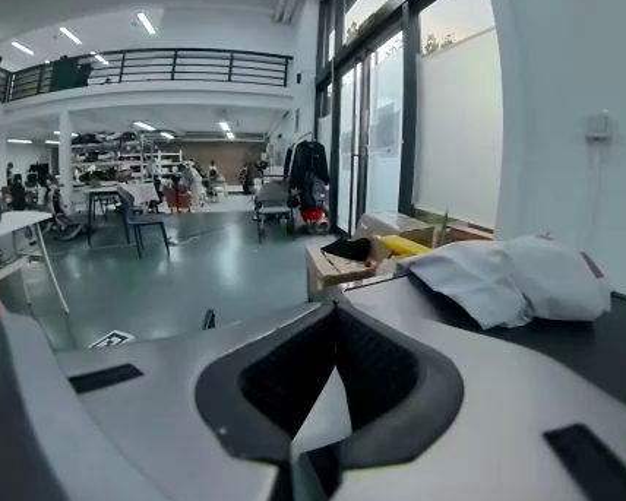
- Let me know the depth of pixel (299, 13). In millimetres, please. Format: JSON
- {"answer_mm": 3104}
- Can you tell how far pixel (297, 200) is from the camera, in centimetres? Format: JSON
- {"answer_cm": 318}
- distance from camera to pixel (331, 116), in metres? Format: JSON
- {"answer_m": 2.78}
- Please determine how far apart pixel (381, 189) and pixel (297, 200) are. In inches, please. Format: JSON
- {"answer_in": 57}
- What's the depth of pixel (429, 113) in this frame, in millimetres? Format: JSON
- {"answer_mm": 1307}
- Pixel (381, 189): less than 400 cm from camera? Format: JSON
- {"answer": true}
